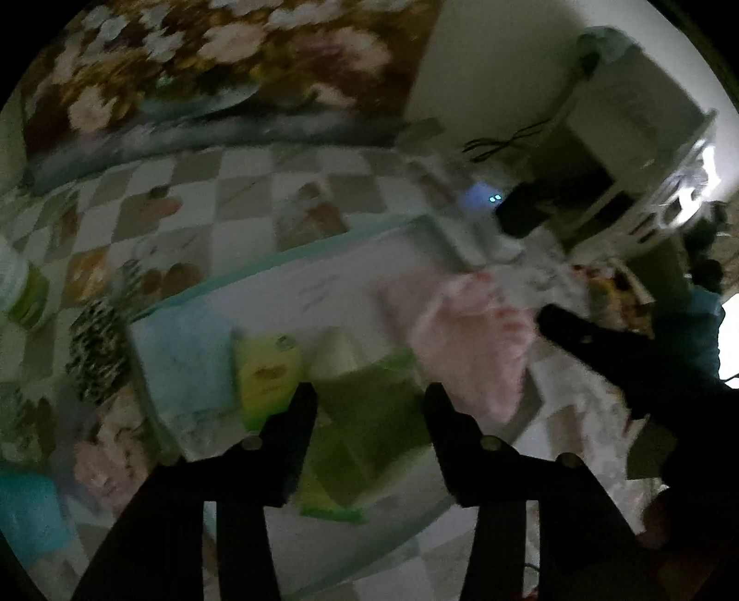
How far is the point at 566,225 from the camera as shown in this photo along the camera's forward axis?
17.64 inches

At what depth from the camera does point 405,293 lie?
0.24 meters

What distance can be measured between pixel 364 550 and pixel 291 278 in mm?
233

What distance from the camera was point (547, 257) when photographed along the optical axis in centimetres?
39.1

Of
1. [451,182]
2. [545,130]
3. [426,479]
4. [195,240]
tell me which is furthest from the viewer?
[545,130]

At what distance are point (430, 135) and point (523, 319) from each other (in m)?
0.37

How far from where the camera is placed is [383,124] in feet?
1.09

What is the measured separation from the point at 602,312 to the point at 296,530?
513mm

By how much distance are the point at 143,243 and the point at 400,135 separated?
0.40m

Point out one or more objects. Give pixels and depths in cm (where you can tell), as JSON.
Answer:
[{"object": "yellow-green tissue pack", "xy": [267, 370], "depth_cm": 17.6}, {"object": "shallow tray", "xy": [286, 263], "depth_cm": 22.7}, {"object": "light blue cloth", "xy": [184, 356], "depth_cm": 15.9}, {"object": "leopard-print fabric", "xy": [97, 351]}, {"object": "green cloth", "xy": [369, 416]}, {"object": "pinkish crumpled cloth", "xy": [106, 462]}]

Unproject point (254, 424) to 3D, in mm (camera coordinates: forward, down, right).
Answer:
(161, 68, -73)

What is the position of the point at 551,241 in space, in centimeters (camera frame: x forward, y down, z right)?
(42.0, -13.7, 32.9)

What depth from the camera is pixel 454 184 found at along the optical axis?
37.4 centimetres

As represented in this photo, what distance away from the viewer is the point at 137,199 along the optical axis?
0.22 m

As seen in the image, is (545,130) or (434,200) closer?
(434,200)

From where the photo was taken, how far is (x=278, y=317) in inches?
8.55

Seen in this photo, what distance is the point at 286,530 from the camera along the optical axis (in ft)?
0.51

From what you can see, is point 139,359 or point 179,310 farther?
point 179,310
